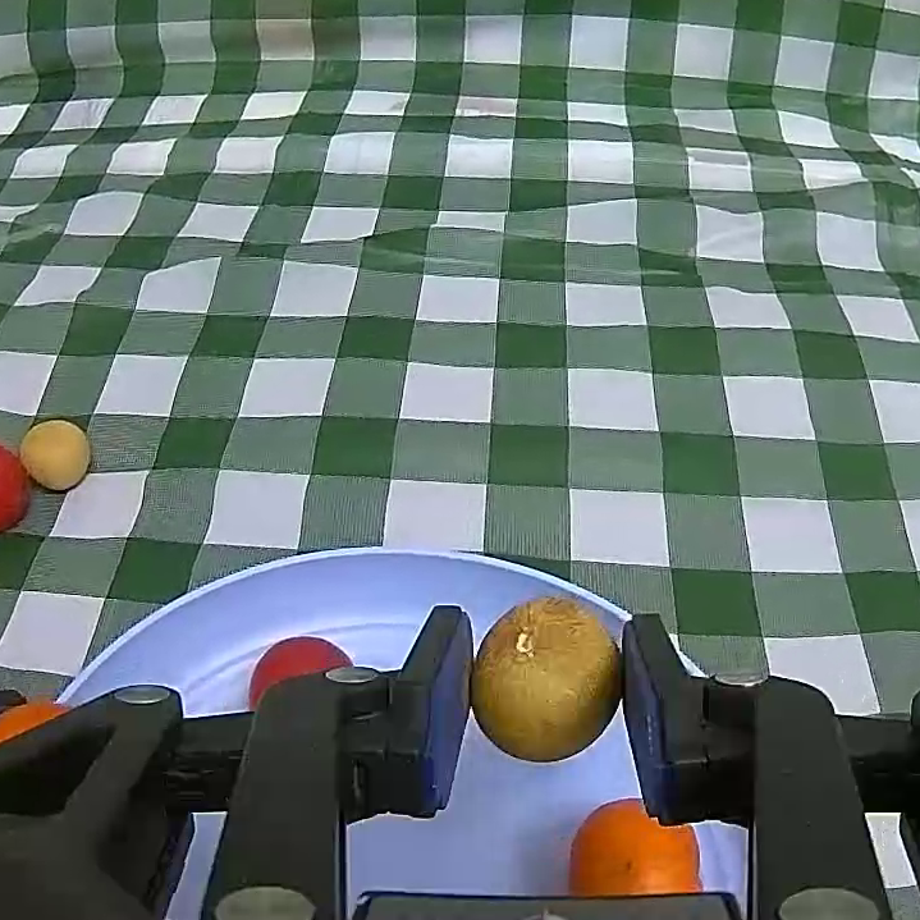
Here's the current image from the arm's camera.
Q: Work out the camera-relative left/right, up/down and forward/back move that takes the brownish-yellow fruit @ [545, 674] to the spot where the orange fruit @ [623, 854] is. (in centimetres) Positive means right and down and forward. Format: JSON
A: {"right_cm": 1.8, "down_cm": 6.5, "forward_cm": 7.3}
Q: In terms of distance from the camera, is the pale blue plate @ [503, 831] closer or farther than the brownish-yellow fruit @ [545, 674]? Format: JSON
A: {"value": "farther"}
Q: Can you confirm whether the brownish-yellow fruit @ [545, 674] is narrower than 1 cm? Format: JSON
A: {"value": false}
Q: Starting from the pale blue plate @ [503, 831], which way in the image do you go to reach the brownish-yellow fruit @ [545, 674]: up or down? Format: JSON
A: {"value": "up"}
